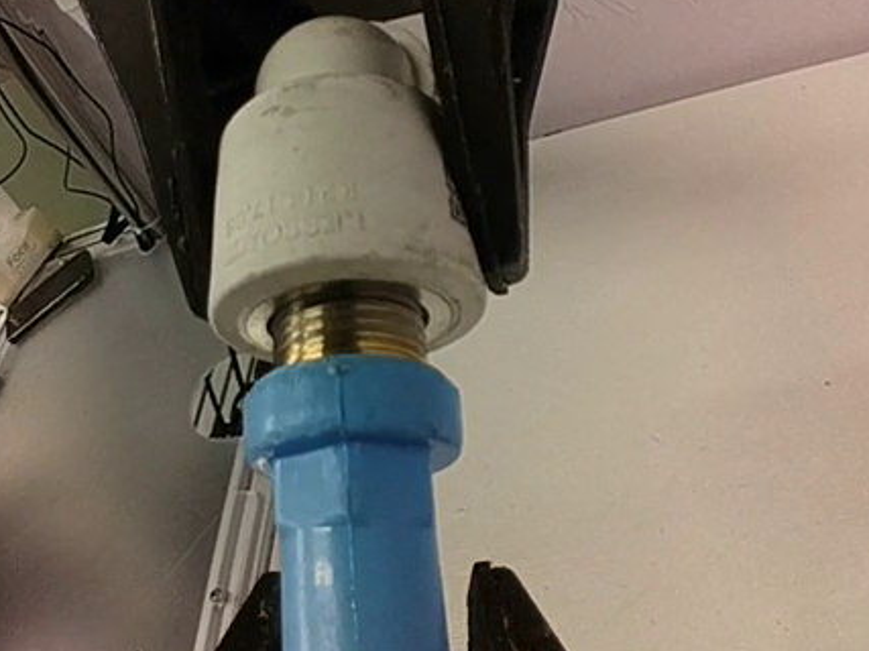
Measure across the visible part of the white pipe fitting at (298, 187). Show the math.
Real span ≈ 3.0 cm
Edge pixels: (216, 191), (448, 180)
Span in pixels = √((448 - 216)² + (191 - 180)²) = 232 px
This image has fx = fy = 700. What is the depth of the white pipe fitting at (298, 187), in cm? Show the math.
Depth = focal length × real span / span in pixels = 700 × 3.0 / 232 = 9.1 cm
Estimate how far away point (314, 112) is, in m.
0.088
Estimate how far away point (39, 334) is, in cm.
79.6
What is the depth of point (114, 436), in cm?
60.4
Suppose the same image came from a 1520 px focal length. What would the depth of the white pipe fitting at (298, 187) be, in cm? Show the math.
Depth = focal length × real span / span in pixels = 1520 × 3.0 / 232 = 19.7 cm
